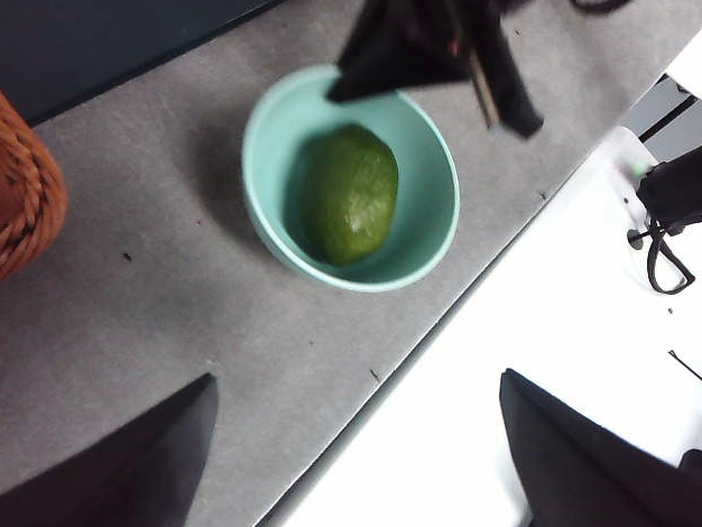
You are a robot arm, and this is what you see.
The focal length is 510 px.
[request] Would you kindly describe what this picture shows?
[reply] A green, fruit-like object sits in a light teal bowl on a grey surface, with part of an orange-brown woven basket at the left, dark gripper fingers at the bottom and a blurry dark object above the bowl.
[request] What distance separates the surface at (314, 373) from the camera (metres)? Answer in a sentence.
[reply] From the look of it, the surface at (314, 373) is 0.303 m from the camera.
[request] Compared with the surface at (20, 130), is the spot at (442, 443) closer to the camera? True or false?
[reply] false
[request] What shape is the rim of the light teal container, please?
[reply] Round
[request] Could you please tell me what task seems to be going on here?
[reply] A robot arm or gripper seems to be putting a green item into a bowl or taking it out.
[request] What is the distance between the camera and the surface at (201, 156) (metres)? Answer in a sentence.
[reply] The camera sees the surface at (201, 156) at a depth of 0.311 m.
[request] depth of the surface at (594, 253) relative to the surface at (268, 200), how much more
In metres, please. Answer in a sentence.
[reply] The range offset of the surface at (594, 253) beyond the surface at (268, 200) is 0.127 m.
